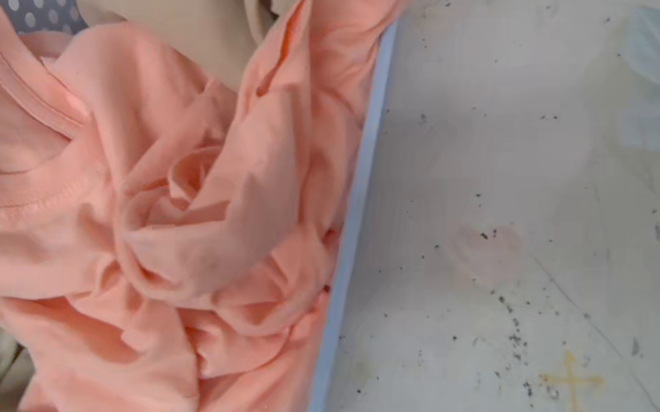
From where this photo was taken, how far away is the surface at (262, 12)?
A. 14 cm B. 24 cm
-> B.
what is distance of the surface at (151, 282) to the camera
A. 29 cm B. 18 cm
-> B.
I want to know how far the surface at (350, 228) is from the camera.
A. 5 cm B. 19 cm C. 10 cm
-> B.
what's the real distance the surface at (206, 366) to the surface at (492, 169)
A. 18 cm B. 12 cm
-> A.
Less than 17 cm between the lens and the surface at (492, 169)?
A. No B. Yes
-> A.
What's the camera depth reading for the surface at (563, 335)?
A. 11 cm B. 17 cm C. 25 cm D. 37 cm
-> C.
